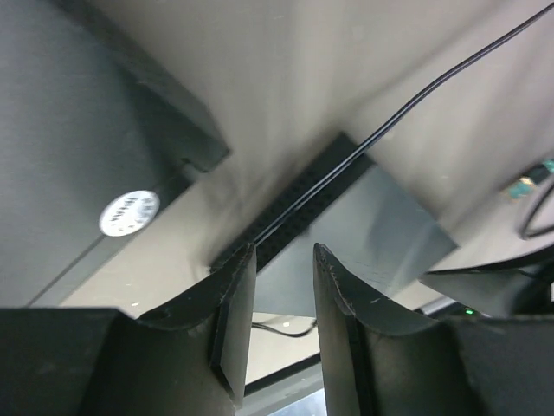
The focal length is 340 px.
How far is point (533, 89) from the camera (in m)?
0.189
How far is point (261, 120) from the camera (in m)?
0.128
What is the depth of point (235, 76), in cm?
11.1
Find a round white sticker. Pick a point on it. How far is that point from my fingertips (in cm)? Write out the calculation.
Where the fingertips would meet: pixel (283, 252), depth ≈ 14.9 cm
Round white sticker: pixel (130, 212), depth ≈ 10.1 cm
Ahead = object depth - fingertip depth = 10.1 - 14.9 = -4.8 cm
Right of the fingertips ≈ -4.6 cm
Down from the fingertips ≈ -1.8 cm
Total distance = √(ahead² + right² + down²) = √((-4.8)² + (-4.6)² + (-1.8)²) = 6.9 cm
